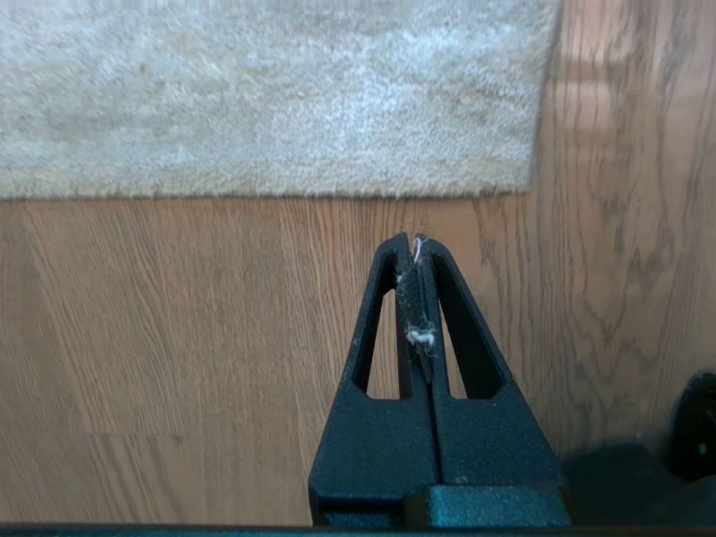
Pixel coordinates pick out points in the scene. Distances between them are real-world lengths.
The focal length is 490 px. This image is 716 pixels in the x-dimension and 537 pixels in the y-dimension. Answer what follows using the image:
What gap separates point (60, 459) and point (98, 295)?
0.774 ft

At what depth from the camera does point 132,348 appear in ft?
1.736

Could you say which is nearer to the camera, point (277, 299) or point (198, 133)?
point (198, 133)

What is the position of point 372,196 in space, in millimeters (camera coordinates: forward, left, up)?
(454, -14, 66)

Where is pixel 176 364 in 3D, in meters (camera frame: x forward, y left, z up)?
(0.532, 0.197, -0.105)

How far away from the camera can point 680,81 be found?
1.318 feet

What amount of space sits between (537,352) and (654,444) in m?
0.185

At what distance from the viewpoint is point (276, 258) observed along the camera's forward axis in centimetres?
48.0

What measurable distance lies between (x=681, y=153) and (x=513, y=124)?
0.517ft

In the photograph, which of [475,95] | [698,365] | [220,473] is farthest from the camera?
[220,473]

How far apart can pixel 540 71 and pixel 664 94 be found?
11.3 cm

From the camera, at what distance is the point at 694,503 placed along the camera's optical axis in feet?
1.067

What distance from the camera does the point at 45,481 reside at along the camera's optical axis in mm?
604

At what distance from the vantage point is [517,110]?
40.2 centimetres

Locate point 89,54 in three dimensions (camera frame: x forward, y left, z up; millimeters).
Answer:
(419, 228, 182)

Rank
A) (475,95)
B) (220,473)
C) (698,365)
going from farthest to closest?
(220,473), (698,365), (475,95)

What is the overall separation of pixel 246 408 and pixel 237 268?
167 millimetres

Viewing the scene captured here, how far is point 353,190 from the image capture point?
425mm

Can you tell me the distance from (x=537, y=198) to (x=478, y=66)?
0.430 ft

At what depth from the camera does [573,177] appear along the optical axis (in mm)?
436

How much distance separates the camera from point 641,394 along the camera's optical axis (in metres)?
0.507

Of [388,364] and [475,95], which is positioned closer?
[475,95]

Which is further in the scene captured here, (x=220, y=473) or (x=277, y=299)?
(x=220, y=473)
